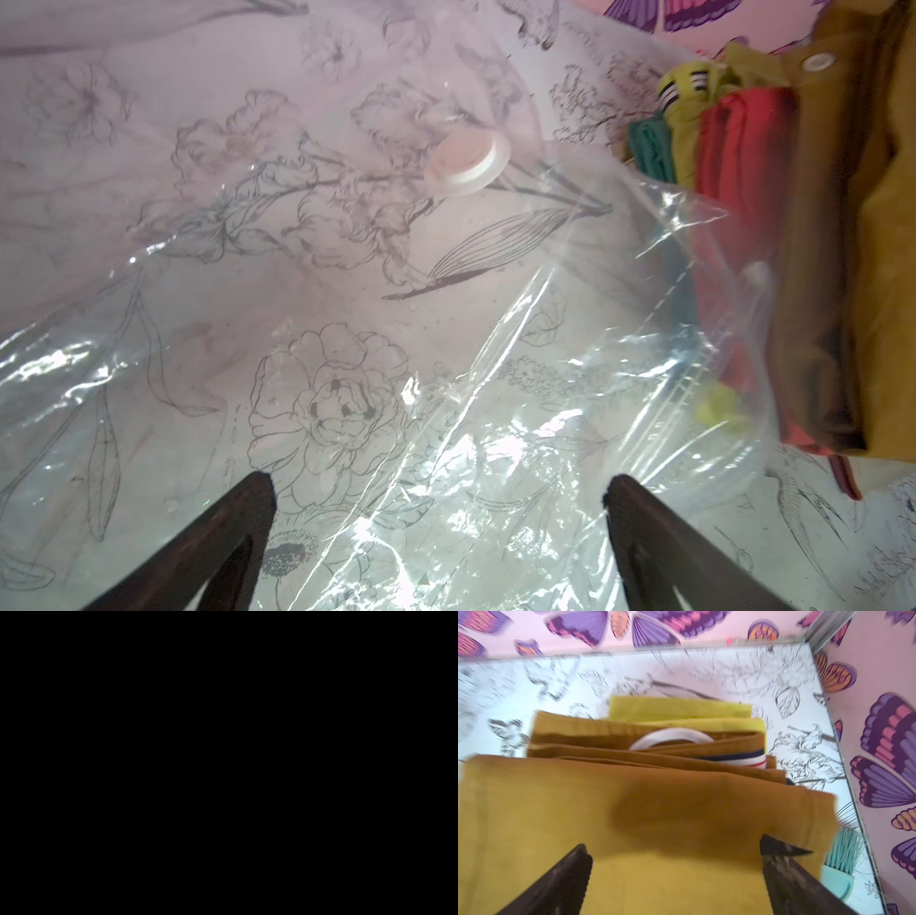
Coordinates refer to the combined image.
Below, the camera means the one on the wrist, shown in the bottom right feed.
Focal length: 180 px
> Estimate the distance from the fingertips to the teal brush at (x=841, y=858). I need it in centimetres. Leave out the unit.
32
